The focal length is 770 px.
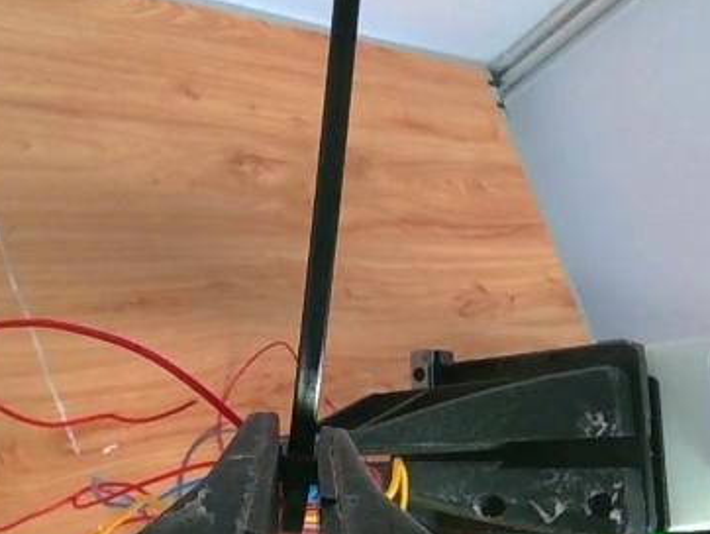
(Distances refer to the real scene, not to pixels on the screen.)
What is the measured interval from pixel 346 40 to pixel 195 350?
0.38 m

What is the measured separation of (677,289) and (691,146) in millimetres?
142

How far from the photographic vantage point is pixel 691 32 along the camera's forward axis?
796 millimetres

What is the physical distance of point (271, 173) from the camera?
60.9 centimetres

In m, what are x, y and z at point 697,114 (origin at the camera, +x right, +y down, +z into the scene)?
(0.333, -0.147, 0.789)

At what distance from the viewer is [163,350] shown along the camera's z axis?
478 mm

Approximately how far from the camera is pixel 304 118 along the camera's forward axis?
2.173ft

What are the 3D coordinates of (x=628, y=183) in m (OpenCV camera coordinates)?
(0.287, -0.086, 0.841)

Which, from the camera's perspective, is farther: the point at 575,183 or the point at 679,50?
the point at 575,183

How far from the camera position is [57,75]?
52.3cm

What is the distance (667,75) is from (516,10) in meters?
0.17

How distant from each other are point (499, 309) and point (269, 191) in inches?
9.78

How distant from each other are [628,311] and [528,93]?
28.2 centimetres

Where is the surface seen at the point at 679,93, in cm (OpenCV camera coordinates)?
(32.1, -17.0, 80.3)

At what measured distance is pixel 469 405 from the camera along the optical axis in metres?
0.25

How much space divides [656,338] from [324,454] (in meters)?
0.76

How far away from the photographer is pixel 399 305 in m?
0.63

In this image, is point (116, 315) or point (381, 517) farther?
point (116, 315)

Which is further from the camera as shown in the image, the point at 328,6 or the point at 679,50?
the point at 679,50

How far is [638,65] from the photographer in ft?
2.74

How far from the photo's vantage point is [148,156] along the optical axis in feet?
1.77

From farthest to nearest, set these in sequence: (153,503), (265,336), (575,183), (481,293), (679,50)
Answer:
(575,183), (679,50), (481,293), (265,336), (153,503)

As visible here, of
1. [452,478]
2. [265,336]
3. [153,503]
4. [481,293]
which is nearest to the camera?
[452,478]
